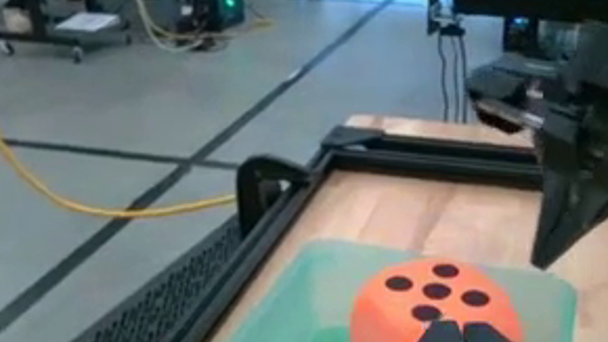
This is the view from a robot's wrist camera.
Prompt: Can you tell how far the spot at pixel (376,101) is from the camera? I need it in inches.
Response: 137 in

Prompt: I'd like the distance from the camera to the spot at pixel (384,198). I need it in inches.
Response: 26 in

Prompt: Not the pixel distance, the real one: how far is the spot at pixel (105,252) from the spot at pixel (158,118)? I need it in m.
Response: 1.22 m

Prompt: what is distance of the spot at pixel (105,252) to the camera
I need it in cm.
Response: 223 cm

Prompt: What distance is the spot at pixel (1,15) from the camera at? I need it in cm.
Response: 464 cm

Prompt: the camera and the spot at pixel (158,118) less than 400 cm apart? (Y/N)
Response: Y

